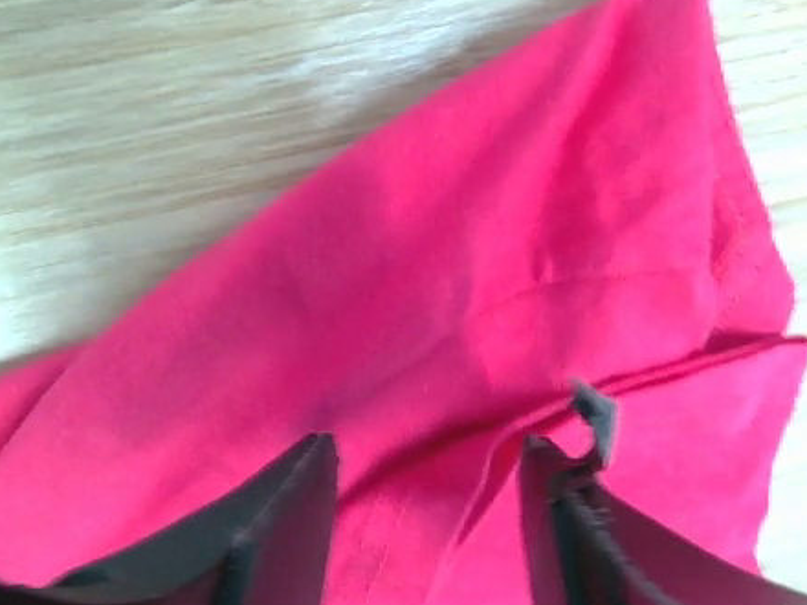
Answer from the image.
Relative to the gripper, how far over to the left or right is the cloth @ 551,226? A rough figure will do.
Right by 3 centimeters.

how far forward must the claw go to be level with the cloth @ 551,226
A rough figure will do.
4 centimeters.

